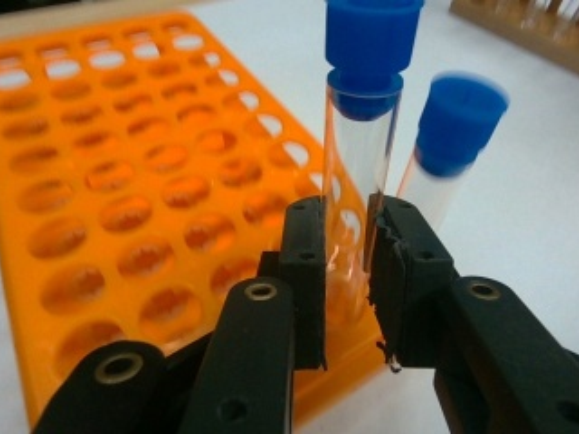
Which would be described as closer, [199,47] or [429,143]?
[429,143]

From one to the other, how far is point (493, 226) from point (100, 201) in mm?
190

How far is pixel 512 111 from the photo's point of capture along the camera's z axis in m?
0.28

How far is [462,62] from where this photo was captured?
32.3 cm

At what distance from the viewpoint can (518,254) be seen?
196 millimetres

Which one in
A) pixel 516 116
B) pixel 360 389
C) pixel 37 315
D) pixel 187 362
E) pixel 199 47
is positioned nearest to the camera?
pixel 187 362

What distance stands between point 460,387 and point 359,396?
3.61 inches

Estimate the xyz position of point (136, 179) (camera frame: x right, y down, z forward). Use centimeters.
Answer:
(-5.9, -1.4, 15.6)

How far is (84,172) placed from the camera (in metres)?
0.16

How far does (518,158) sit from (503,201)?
0.04 meters

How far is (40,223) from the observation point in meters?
0.14

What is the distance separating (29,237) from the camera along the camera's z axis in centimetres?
13.6

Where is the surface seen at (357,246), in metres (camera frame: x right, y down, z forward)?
(0.015, 0.007, 0.088)

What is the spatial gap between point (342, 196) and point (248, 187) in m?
0.08

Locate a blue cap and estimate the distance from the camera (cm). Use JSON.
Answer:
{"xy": [370, 42], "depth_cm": 5.9}

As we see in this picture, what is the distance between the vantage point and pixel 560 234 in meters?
0.20

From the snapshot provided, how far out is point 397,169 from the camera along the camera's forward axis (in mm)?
235

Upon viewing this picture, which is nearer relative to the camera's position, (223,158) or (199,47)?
(223,158)

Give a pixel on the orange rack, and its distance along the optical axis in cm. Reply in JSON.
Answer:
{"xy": [111, 181], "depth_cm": 15.7}
